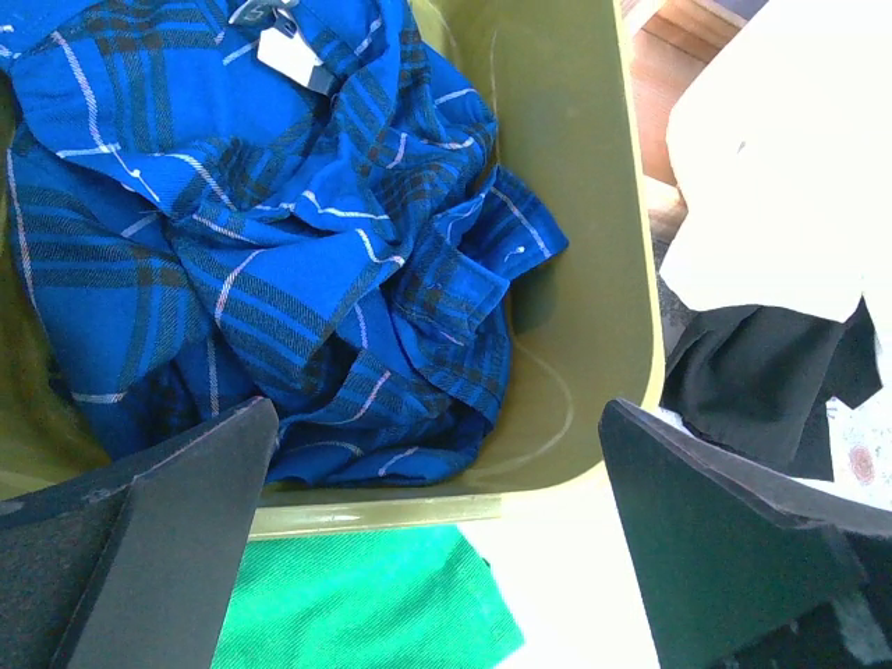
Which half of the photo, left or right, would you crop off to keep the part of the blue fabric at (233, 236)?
Right.
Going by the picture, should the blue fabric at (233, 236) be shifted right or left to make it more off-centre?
Left.
